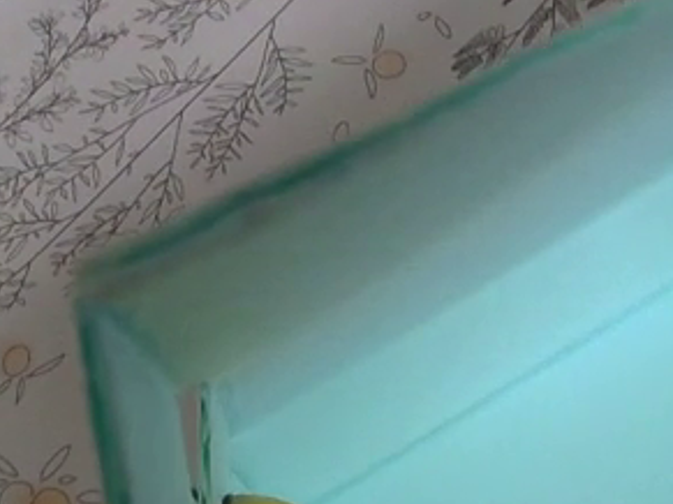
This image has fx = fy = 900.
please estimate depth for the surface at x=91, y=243 24.7 cm
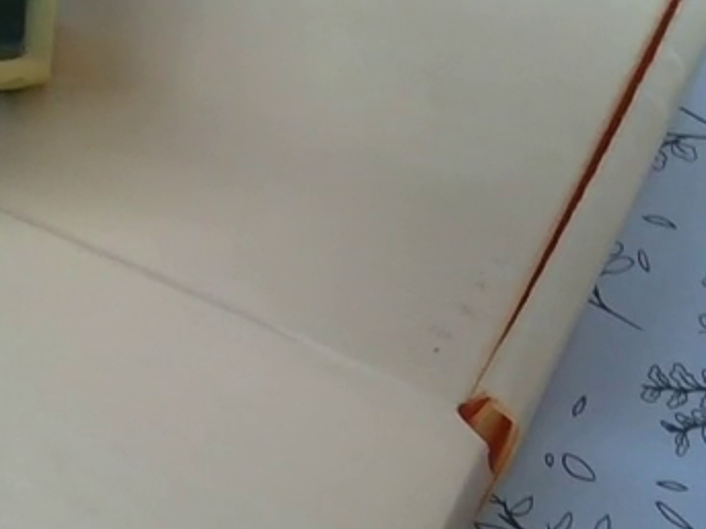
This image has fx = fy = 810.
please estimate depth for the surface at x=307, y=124 10.3 cm
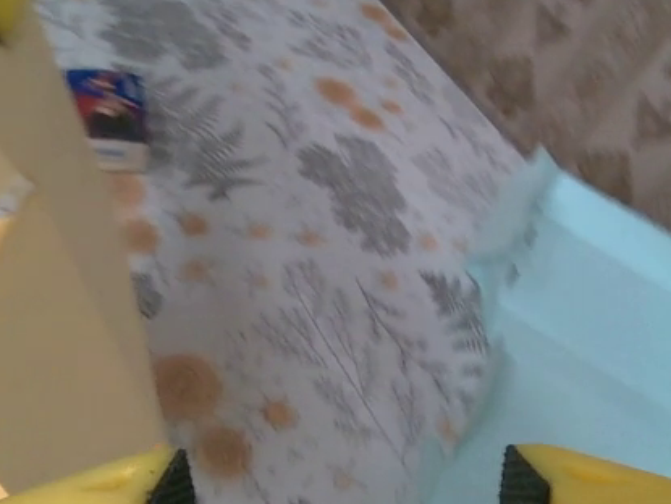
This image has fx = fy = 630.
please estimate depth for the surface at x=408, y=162 53.7 cm
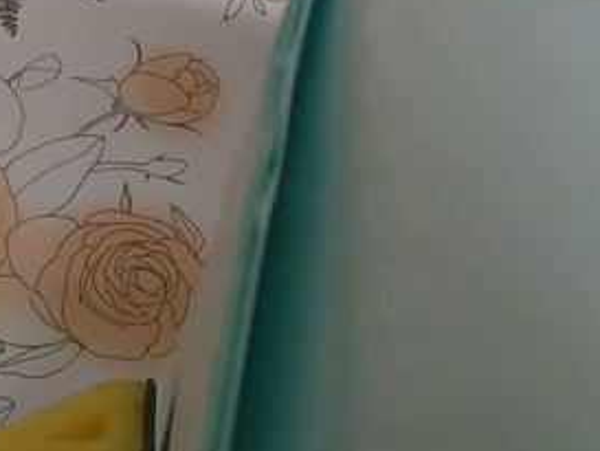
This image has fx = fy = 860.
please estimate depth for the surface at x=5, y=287 13.8 cm
